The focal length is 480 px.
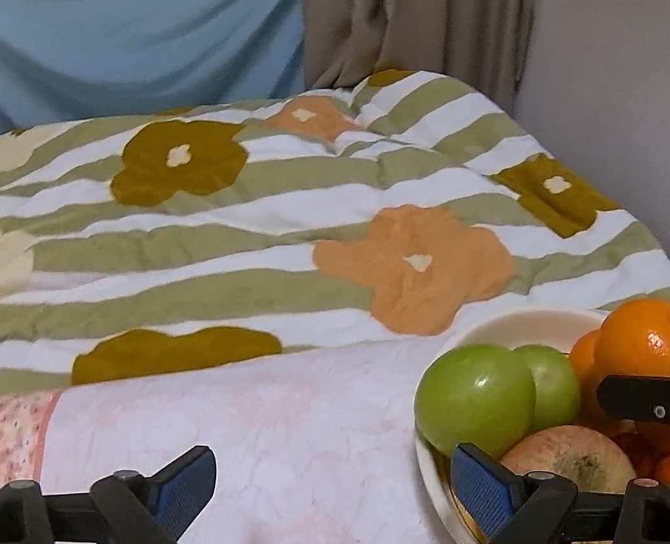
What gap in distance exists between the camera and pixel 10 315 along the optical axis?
57.3 cm

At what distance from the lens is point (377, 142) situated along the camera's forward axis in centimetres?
88.4

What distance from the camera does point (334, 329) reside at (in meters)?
0.559

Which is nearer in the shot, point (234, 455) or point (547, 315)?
point (234, 455)

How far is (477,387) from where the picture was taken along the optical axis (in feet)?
0.631

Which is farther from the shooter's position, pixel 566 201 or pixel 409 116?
pixel 409 116

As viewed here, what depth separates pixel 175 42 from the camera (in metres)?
1.185

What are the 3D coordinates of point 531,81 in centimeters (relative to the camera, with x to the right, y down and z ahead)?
(56.0, -56.9, 123.2)

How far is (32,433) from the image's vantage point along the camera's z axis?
9.34 inches

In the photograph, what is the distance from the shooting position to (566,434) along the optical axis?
0.564 ft

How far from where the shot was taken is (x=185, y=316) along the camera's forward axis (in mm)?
572

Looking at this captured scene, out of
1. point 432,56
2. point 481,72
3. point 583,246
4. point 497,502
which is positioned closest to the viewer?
point 497,502

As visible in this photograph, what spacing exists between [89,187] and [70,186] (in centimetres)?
4.4

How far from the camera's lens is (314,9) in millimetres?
1079

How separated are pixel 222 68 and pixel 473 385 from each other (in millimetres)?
1311

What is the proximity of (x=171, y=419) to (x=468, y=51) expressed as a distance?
131.8cm

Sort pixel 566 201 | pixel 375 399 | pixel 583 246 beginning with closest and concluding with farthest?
1. pixel 375 399
2. pixel 583 246
3. pixel 566 201

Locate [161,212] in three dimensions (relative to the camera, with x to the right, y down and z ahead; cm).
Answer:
(-27.7, -10.1, 73.3)

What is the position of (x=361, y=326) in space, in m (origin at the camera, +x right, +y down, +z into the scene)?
(0.032, 0.065, 0.569)

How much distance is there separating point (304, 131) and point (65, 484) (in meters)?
0.847

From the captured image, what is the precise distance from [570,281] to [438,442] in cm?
52.2

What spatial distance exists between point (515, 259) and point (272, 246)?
0.349 m
